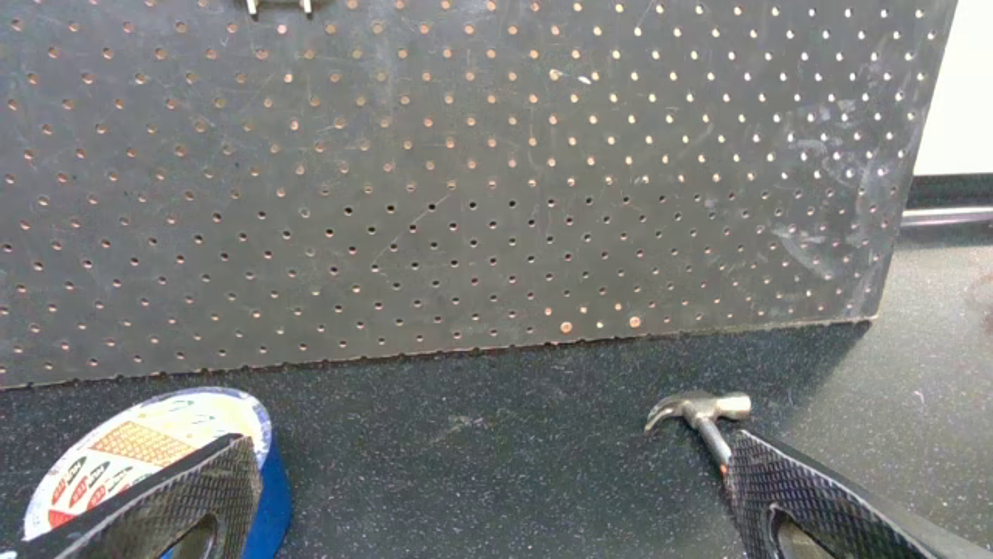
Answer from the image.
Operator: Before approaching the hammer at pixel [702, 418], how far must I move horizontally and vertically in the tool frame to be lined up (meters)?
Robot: right by 0.117 and down by 0.133
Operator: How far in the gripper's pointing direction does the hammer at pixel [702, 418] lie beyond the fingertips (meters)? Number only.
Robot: 0.150
